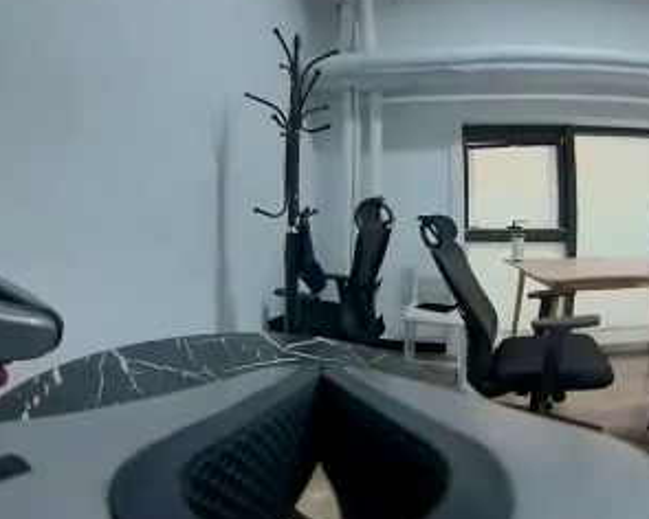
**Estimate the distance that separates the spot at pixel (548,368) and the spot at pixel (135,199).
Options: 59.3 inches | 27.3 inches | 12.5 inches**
59.3 inches

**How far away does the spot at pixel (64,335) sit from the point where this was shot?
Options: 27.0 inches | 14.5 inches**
27.0 inches

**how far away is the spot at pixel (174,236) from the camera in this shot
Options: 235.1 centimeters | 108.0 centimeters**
108.0 centimeters

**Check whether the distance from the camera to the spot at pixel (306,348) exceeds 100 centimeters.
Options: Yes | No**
No

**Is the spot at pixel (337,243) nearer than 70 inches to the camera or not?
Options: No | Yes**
No

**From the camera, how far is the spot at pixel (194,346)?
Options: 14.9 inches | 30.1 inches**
30.1 inches

